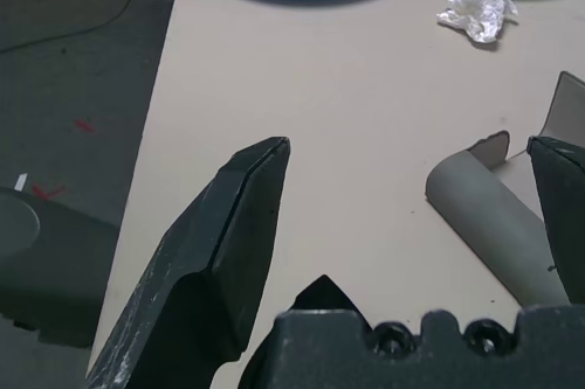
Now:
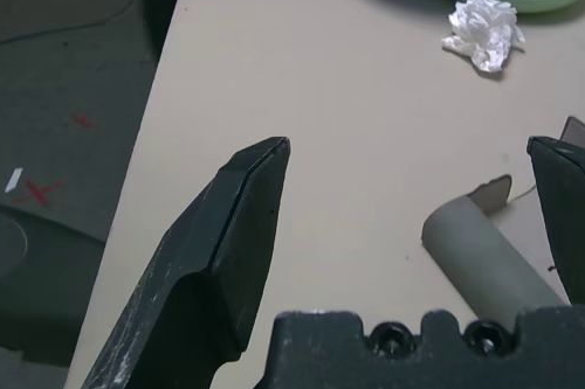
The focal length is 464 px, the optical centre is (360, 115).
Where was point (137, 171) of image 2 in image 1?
[151, 144]
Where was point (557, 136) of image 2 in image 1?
[552, 98]
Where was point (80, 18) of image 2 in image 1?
[76, 24]
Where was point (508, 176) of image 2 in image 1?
[505, 132]
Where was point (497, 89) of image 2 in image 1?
[492, 57]
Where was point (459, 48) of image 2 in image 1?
[454, 22]
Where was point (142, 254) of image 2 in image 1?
[161, 217]
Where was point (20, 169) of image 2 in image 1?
[25, 175]
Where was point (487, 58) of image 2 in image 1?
[481, 30]
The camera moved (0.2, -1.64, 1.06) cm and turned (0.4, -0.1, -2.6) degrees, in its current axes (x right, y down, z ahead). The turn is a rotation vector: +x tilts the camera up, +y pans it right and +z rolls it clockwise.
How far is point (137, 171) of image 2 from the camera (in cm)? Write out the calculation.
In image 1: (151, 144)
Lens distortion: small
With the camera's turn undone = (151, 144) rotated by (-0.4, 0.1, 2.6) degrees = (151, 138)
Parallax in y = 138 - 171 = -33 px
Pixels from centre = 138 - 115 = 23 px
Depth = (focal length * move down - pixels from centre * move ahead) / parallax = (464 * (-1.64) - 23 * 1.06) / (-33) = (-760.96 - 24.38) / (-33) = -785.34 / (-33) = 23.8 cm
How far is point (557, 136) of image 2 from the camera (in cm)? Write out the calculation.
In image 1: (552, 98)
Lens distortion: small
With the camera's turn undone = (552, 98) rotated by (-0.4, 0.1, 2.6) degrees = (553, 110)
Parallax in y = 110 - 136 = -26 px
Pixels from centre = 110 - 115 = -5 px
Depth = (focal length * move down - pixels from centre * move ahead) / parallax = (464 * (-1.64) - (-5) * 1.06) / (-26) = (-760.96 - (-5.3)) / (-26) = -755.66 / (-26) = 29.1 cm
